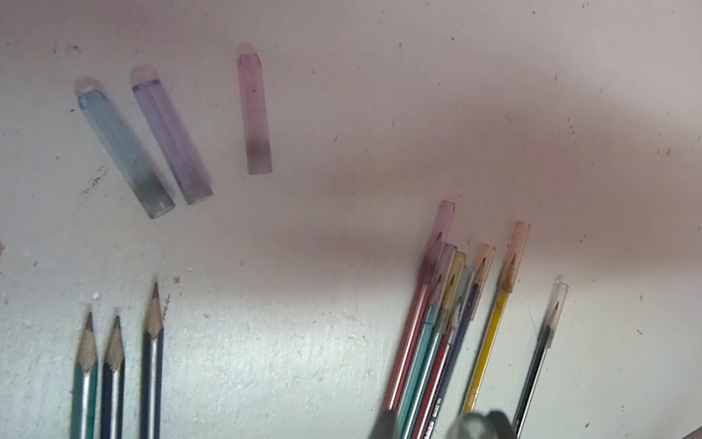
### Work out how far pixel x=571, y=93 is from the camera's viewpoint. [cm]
30.2 cm.

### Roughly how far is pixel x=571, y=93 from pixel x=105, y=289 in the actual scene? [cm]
29.2 cm.

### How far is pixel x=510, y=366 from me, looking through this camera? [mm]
327 mm.

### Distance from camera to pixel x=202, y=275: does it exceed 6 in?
Yes.

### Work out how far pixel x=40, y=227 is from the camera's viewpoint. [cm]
18.6 cm.

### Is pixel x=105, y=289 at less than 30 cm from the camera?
Yes.

